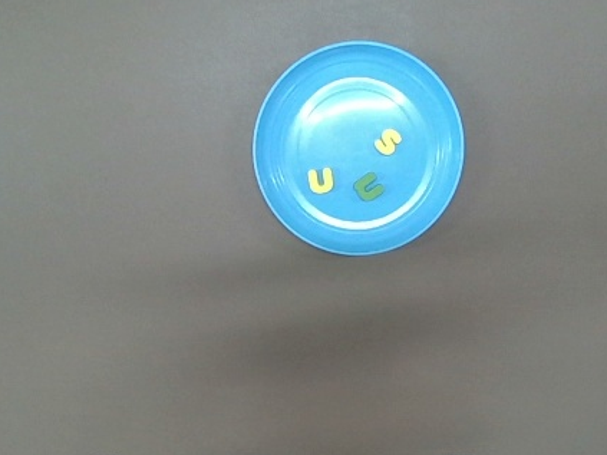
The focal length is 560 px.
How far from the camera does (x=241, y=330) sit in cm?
58.0

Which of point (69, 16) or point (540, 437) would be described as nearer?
point (69, 16)

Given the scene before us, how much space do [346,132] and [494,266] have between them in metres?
0.201

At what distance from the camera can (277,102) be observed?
528 mm

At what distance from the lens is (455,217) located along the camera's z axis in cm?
55.3

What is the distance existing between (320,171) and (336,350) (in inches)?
7.40

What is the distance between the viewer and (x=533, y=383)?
1.888 ft

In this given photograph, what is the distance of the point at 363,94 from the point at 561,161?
20.6 cm

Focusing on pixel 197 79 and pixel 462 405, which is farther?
pixel 462 405

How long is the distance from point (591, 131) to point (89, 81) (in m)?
0.488

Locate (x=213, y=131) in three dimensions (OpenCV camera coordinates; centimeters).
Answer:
(-8.7, -9.3, 55.0)

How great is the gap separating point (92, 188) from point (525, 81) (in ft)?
1.430

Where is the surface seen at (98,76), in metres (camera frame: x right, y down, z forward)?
(-0.197, -0.144, 0.547)

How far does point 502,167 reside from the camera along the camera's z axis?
543 mm

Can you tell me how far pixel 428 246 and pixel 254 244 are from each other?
17.5 centimetres

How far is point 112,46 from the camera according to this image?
542 millimetres

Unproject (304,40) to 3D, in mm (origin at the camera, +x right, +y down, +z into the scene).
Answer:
(2, -175, 533)

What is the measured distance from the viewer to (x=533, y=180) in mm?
544

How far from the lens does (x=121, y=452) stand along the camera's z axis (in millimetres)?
608

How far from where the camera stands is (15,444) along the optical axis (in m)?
0.613

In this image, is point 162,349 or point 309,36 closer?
point 309,36
